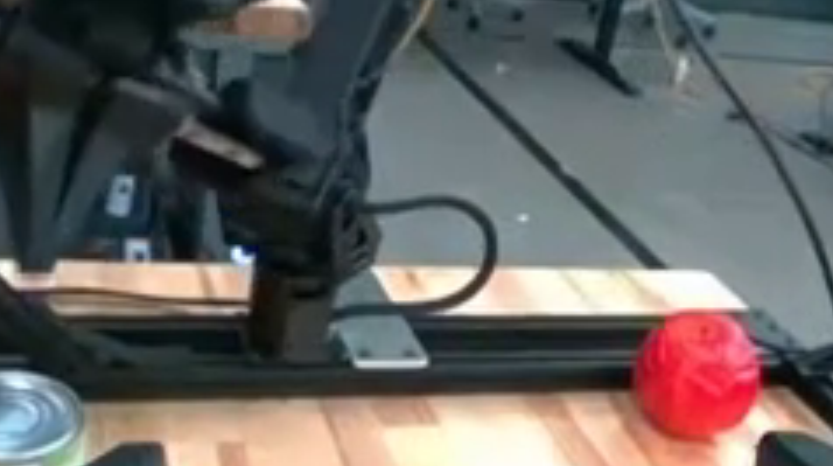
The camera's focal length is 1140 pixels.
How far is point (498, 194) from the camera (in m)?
3.407
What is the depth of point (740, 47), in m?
5.252
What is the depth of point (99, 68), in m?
0.407
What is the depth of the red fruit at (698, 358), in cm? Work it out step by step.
Actual size ≈ 8.5 cm
Edges: (698, 310), (698, 443)
Size in pixels = 443 − 310 = 133 px
Depth = focal length × actual size / size in pixels = 1140 × 8.5 / 133 = 72.9 cm
